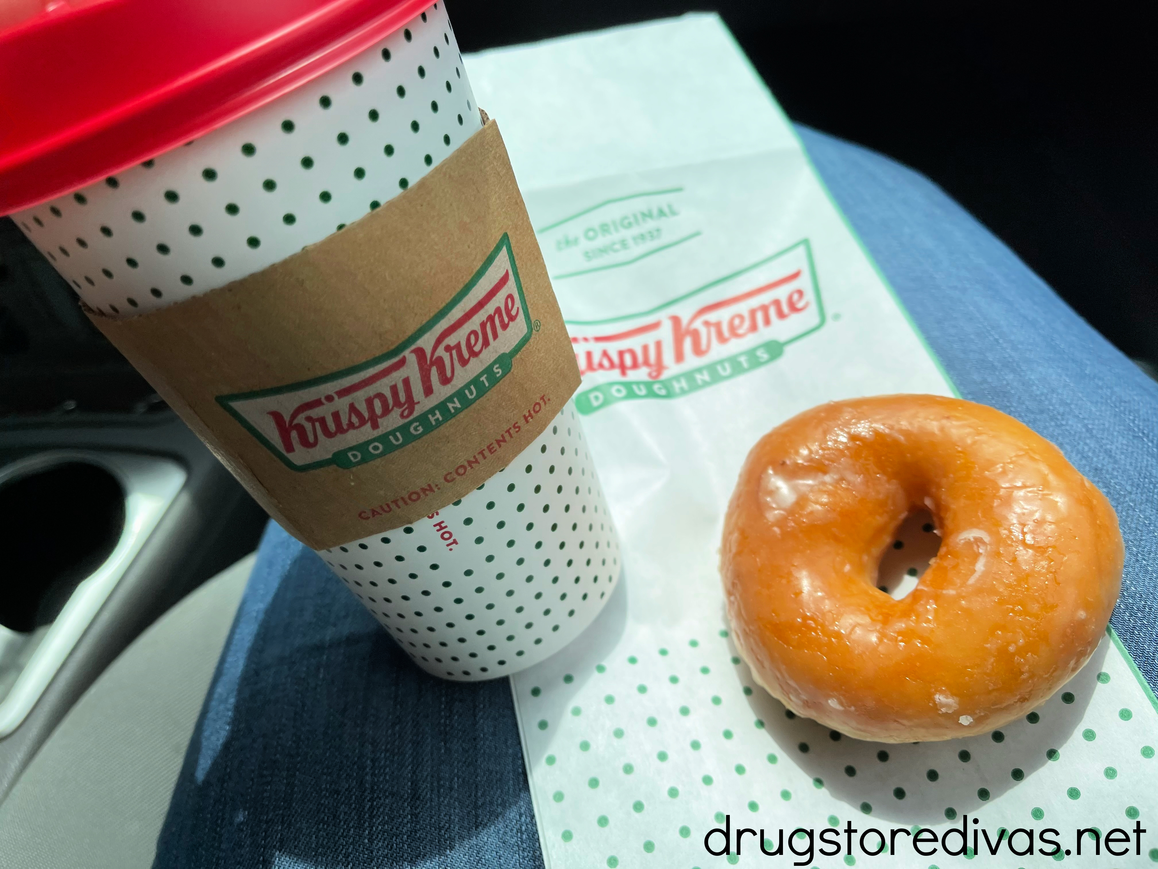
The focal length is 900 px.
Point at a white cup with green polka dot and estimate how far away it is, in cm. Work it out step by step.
Position in the image: (494, 564)
Endpoints: (388, 629), (603, 499)
Size in the image = √((603 − 388)² + (629 − 499)²) = 251 px
True size ≈ 6.0 cm
Distance = focal length × true size / size in the image = 900 × 6.0 / 251 = 21.5 cm
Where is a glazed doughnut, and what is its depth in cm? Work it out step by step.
Position in the image: (960, 604)
Endpoints: (720, 552), (1120, 580)
Size in the image = √((1120 − 720)² + (580 − 552)²) = 401 px
True size ≈ 9.4 cm
Distance = focal length × true size / size in the image = 900 × 9.4 / 401 = 21.1 cm
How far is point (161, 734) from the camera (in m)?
0.289
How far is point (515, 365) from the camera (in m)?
0.182
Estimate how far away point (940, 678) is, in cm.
19.6
